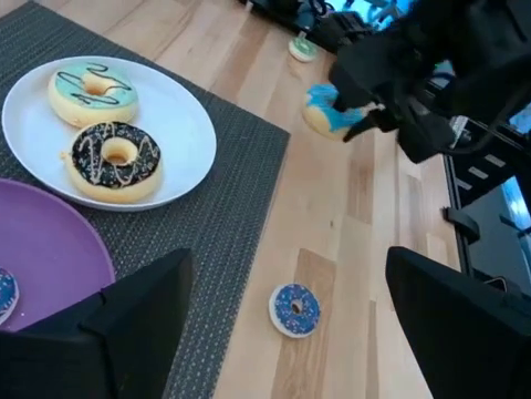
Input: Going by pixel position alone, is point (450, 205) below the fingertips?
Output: No
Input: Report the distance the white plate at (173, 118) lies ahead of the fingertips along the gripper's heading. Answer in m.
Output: 0.32 metres
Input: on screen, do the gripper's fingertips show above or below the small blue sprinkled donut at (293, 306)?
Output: Above
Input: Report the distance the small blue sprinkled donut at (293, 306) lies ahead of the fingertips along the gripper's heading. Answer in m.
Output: 0.18 metres
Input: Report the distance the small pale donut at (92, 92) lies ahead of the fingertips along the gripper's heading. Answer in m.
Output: 0.27 metres
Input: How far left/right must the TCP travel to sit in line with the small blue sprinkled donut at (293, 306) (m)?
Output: 0.02 metres to the right
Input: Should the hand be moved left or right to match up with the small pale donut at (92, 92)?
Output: Left
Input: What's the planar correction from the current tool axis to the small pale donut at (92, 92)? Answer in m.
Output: 0.18 metres to the left; 0.04 metres up
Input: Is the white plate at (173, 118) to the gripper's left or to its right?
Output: Left
